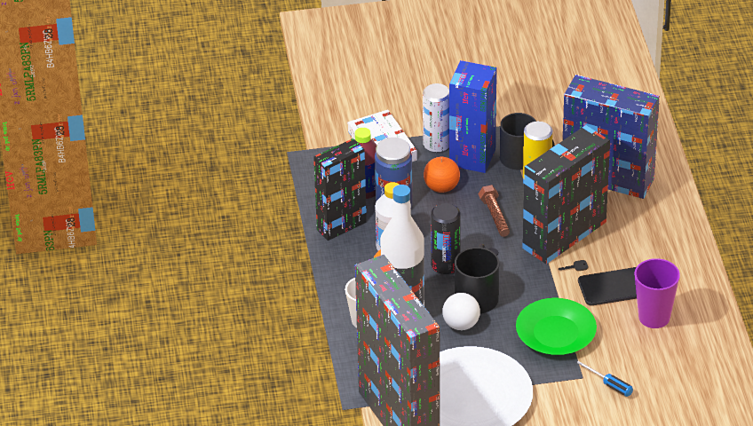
> Would you say the mug seen at (478, 276) lies more than 12 metres from where the camera is?
No.
> Who's closer to the camera, point (131, 49) or the jar seen at (392, 164)?
The jar seen at (392, 164).
> I want to know how far the plate seen at (482, 388) is from point (299, 137).
Approximately 1.94 metres.
> How far is it from point (237, 378) over to the box seen at (472, 115)?
Approximately 1.18 metres.
> How far back from the lens is the box seen at (472, 115)?
Approximately 5.48 metres.
